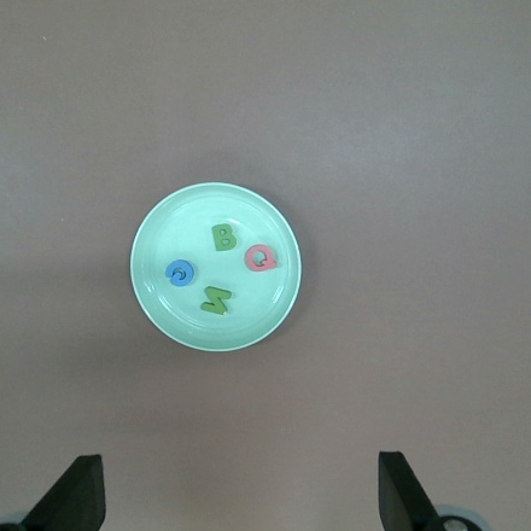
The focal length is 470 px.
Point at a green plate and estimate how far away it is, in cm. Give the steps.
Pixel: (216, 258)
Opposite edges: (155, 206), (275, 326)
Size in pixels = √((275 − 155)² + (326 − 206)²) = 170 px
Actual size ≈ 19.7 cm
Distance = focal length × actual size ÷ size in pixels = 470 × 19.7 ÷ 170 = 54.5 cm
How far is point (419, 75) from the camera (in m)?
0.521
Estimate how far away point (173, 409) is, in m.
0.604
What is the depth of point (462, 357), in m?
0.584
